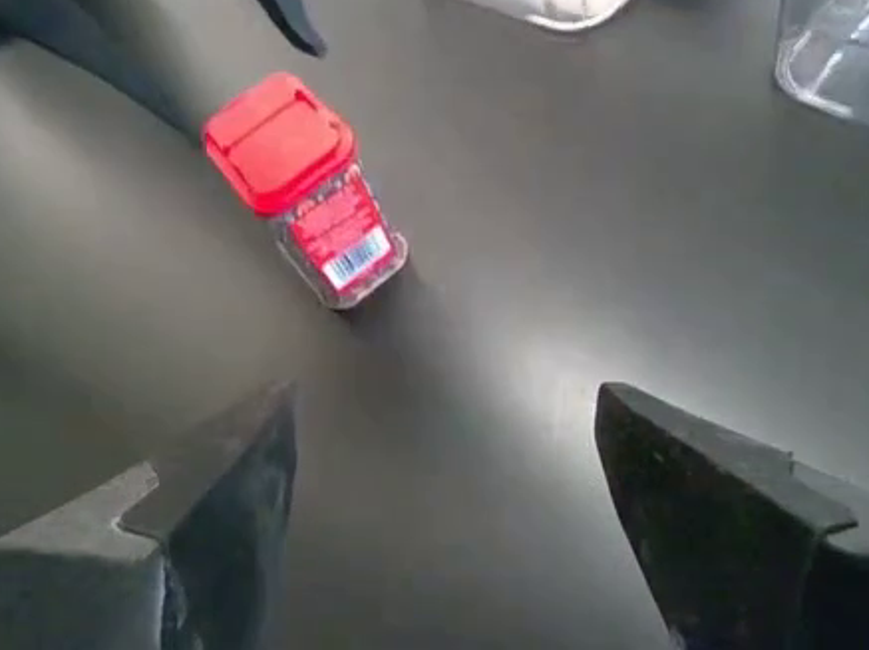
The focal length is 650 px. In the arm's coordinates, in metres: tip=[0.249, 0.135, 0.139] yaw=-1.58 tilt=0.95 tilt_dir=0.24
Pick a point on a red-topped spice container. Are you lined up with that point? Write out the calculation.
Red-topped spice container: at (283, 152)
Spot straight below the gripper: (553, 551)
Offset right in the image ≈ -0.075 m
Offset up in the image ≈ 0.136 m
Image right, in the arm's axes = (cos(yaw), sin(yaw)) = (cos(-1.58), sin(-1.58)) = (-0.009, -1.000)
Image up, in the arm's axes = (-sin(yaw), cos(yaw)) = (1.000, -0.009)
Move = offset right × image right + offset up × image up = -0.075 × (-0.009, -1.000) + 0.136 × (1.000, -0.009) = (0.137, 0.074) m
Target = tip + move = (0.249, 0.135) + (0.137, 0.074) = (0.386, 0.209) m
Distance to move = √(0.137² + 0.074²) = 0.156 m
Lined up (within 0.02 m)? 0.156 ≥ 0.02, so no
